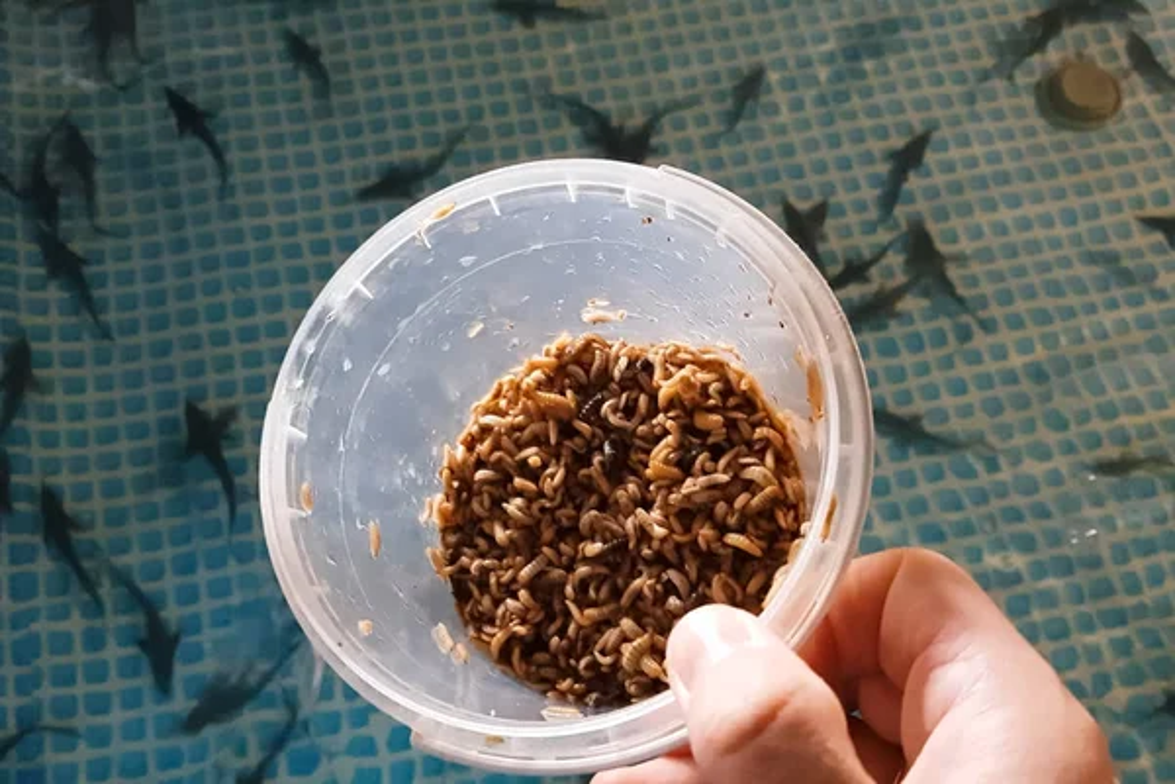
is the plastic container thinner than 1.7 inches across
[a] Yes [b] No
[b] No
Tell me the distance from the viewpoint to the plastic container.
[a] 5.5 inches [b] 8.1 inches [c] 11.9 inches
[c] 11.9 inches
